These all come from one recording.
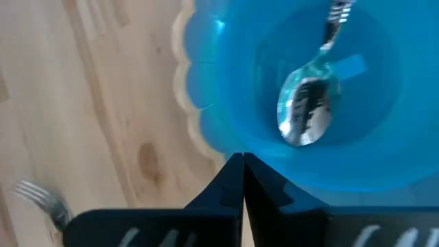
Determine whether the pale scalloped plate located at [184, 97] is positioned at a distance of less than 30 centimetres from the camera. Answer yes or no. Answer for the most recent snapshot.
Yes
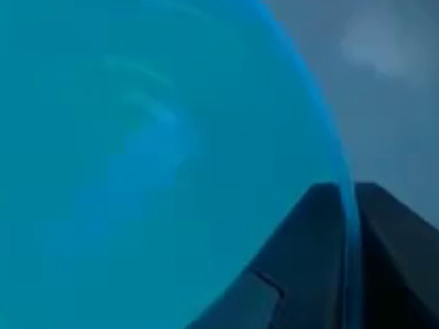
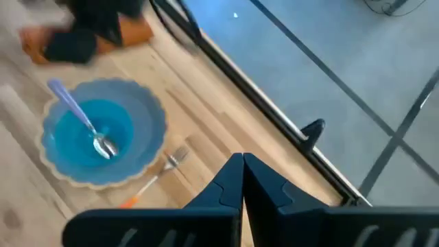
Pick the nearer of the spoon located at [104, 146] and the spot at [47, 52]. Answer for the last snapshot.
spot at [47, 52]
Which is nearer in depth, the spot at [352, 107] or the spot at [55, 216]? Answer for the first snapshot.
spot at [352, 107]
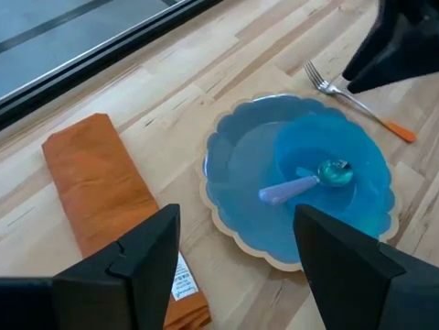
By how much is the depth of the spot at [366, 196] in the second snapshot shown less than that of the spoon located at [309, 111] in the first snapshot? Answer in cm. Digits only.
4.6
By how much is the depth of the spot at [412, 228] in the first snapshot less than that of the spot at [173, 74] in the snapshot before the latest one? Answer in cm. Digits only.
49.5
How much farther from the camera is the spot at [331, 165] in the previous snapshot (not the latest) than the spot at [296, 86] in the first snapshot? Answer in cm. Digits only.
39.0
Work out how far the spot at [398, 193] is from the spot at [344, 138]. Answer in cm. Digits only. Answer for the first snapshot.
4.6
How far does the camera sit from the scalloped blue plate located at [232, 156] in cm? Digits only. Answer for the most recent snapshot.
34.1
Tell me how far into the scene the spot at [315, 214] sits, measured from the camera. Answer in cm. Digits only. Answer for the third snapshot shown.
3.9
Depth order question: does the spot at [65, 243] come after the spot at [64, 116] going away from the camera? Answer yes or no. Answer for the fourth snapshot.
No
